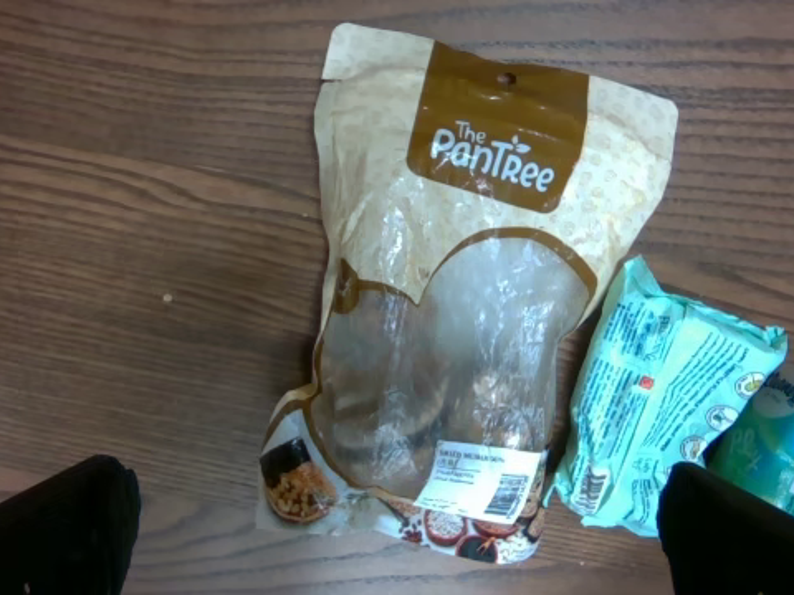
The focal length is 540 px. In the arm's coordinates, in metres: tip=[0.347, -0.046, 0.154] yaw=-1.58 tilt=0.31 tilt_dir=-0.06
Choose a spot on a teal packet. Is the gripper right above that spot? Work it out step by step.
Teal packet: pixel (680, 361)
Going straight down, the gripper lands at: (383, 339)
Gap right in the picture ~ 0.125 m
Gap up in the picture ~ -0.010 m
Picture right, in the arm's axes = (cos(yaw), sin(yaw)) = (cos(-1.58), sin(-1.58)) = (-0.009, -1.000)
Picture up, in the arm's axes = (-sin(yaw), cos(yaw)) = (1.000, -0.009)
Move = gap right * picture right + gap up * picture up = 0.125 * (-0.009, -1.000) + (-0.010) * (1.000, -0.009) = (-0.011, -0.125) m
New position = tip + move = (0.347, -0.046) + (-0.011, -0.125) = (0.336, -0.171) m
Length of the move = sqrt((-0.011)**2 + (-0.125)**2) = 0.125 m
Lined up (within 0.02 m)? 0.125 >= 0.02, so no
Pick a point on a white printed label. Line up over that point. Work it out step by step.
White printed label: pixel (478, 485)
Going straight down, the gripper lands at: (383, 339)
Gap right in the picture ~ 0.041 m
Gap up in the picture ~ -0.065 m
Picture right, in the arm's axes = (cos(yaw), sin(yaw)) = (cos(-1.58), sin(-1.58)) = (-0.009, -1.000)
Picture up, in the arm's axes = (-sin(yaw), cos(yaw)) = (1.000, -0.009)
Move = gap right * picture right + gap up * picture up = 0.041 * (-0.009, -1.000) + (-0.065) * (1.000, -0.009) = (-0.065, -0.040) m
New position = tip + move = (0.347, -0.046) + (-0.065, -0.040) = (0.282, -0.086) m
Length of the move = sqrt((-0.065)**2 + (-0.040)**2) = 0.076 m
Lined up already (within 0.02 m)? 0.076 >= 0.02, so no
